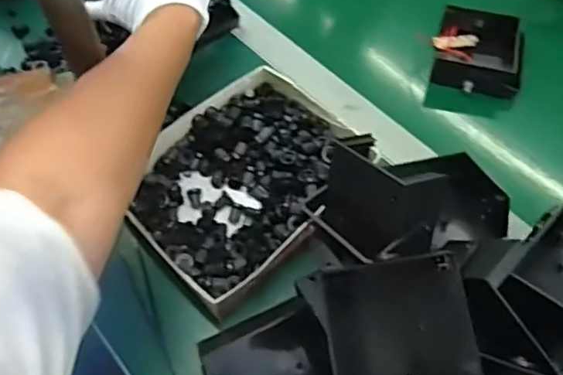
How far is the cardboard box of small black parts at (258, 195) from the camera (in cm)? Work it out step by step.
Opposite edges: (156, 259), (319, 104)
True size ≈ 20.4 cm
Apparent size = √((319 - 156)² + (259 - 104)²) = 225 px
Focal length ≈ 580 px
Depth = focal length · true size / apparent size = 580 · 20.4 / 225 = 52.6 cm
